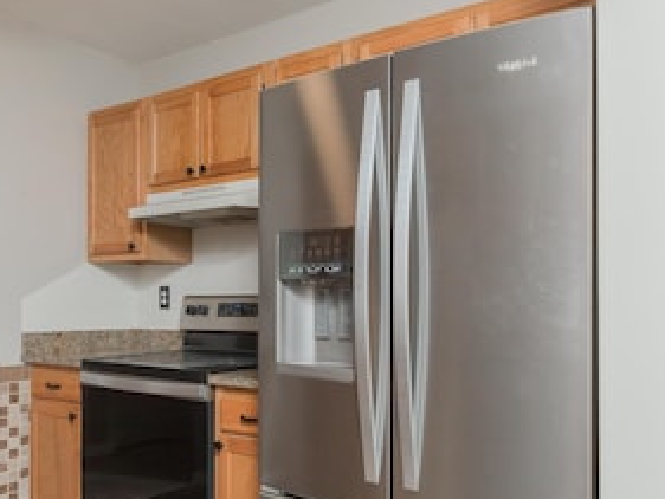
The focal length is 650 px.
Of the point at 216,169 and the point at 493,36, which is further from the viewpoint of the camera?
the point at 216,169

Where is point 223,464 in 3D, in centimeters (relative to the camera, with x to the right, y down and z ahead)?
(-38, 75, 217)

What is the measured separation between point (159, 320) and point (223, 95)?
1.28 meters

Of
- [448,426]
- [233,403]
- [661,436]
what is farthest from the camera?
[233,403]

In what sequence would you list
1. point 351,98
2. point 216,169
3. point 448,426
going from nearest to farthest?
point 448,426, point 351,98, point 216,169

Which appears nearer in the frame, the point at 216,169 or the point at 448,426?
the point at 448,426

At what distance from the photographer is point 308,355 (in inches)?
75.1

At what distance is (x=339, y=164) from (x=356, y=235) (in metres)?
0.21

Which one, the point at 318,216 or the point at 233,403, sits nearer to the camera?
the point at 318,216

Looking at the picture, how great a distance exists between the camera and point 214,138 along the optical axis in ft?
9.54

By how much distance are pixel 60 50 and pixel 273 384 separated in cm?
236

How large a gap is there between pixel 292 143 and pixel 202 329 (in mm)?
1649

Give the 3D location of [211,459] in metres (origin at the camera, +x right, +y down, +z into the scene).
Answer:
(-0.42, 0.74, 2.19)

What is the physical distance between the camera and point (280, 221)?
6.17 ft

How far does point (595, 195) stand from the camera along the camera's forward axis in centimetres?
131

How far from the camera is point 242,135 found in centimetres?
279

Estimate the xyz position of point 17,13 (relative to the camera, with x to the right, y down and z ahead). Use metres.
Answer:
(-1.42, -1.04, 3.06)

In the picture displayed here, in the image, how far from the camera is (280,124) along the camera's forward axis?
6.23 ft

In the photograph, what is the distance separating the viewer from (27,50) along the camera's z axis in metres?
3.20

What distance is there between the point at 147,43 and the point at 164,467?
2.16 metres

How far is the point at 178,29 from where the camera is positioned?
10.7 ft

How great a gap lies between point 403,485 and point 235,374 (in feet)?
3.08

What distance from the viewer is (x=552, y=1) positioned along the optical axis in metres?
2.06
